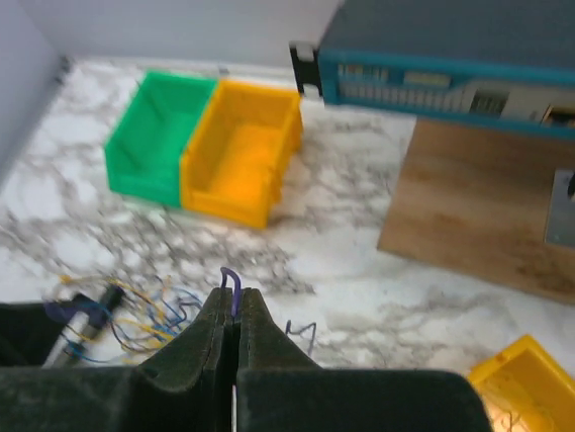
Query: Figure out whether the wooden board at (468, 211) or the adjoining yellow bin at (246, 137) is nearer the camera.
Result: It looks like the wooden board is nearer.
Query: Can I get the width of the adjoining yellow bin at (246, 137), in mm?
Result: I'd put it at 129 millimeters.
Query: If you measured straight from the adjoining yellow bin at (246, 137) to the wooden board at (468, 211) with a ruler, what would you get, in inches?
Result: 12.5 inches
